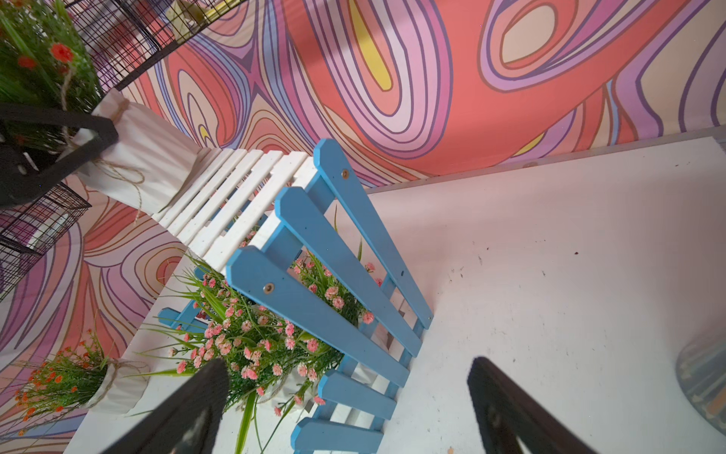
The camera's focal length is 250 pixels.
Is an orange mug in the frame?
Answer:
No.
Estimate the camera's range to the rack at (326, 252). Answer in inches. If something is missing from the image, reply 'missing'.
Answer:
6.8 in.
